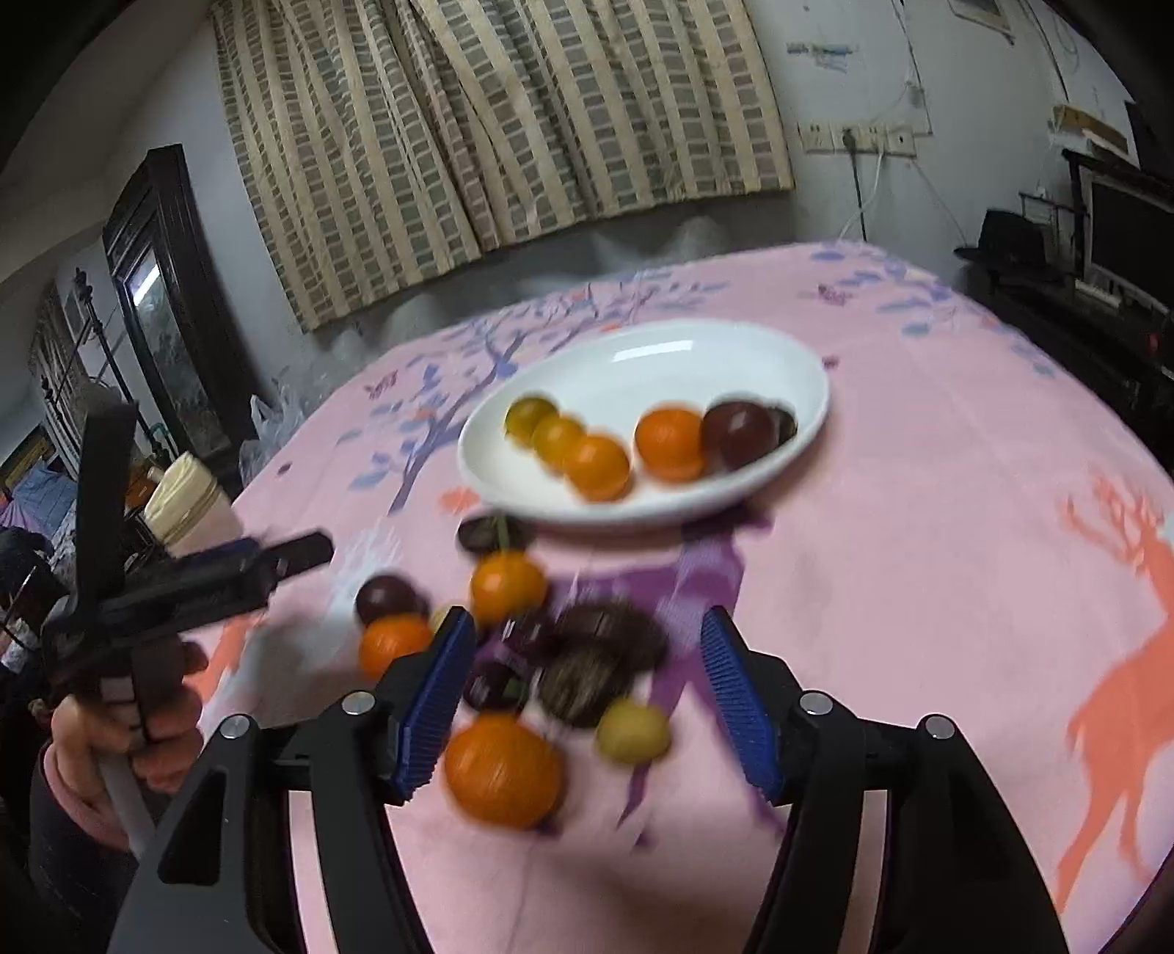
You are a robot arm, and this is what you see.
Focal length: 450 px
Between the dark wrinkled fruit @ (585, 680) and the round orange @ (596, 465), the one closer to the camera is the dark wrinkled fruit.
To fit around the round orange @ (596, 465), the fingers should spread 4cm.
